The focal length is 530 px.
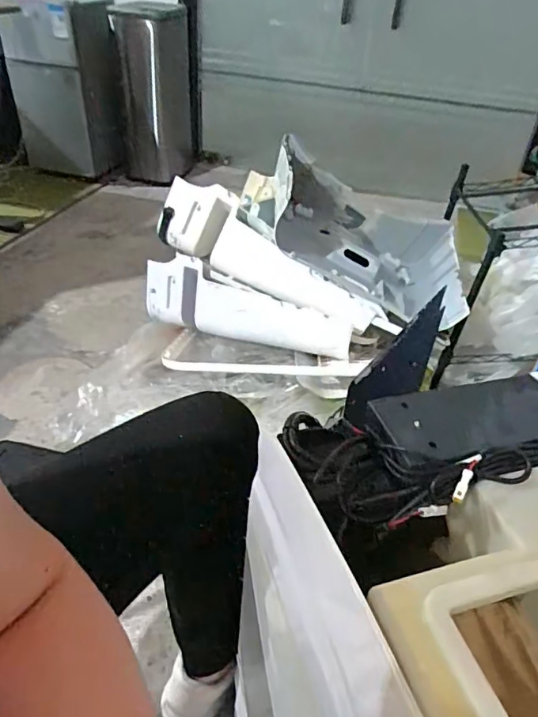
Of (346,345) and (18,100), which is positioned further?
(18,100)

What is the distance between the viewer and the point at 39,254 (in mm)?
1755

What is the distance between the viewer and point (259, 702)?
2.358 feet

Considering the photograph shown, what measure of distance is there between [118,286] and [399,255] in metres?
0.862

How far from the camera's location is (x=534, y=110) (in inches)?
89.57

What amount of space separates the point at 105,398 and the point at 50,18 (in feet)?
5.235

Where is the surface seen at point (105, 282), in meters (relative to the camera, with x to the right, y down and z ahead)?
(-0.528, -0.246, 1.722)

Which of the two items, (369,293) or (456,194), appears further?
(456,194)

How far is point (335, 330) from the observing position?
3.985 ft

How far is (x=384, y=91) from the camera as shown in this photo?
8.058ft

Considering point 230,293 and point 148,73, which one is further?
point 148,73

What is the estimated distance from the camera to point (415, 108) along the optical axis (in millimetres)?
2490

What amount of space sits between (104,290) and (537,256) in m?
1.221

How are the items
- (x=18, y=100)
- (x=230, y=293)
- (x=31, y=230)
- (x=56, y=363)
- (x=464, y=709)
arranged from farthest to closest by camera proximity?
(x=18, y=100) → (x=31, y=230) → (x=56, y=363) → (x=230, y=293) → (x=464, y=709)

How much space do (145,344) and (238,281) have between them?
320 mm

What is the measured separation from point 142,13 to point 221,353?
1450 mm

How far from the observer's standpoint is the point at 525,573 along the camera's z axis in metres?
0.363

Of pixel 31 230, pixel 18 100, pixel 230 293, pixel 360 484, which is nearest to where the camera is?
pixel 360 484

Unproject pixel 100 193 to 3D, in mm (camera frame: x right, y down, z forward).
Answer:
(-727, -712, 2298)

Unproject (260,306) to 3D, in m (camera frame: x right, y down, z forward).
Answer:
(-0.019, -0.122, 1.242)

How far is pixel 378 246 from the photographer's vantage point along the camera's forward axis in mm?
1475

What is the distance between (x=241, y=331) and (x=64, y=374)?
0.486 m

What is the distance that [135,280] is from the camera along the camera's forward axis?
1685 mm
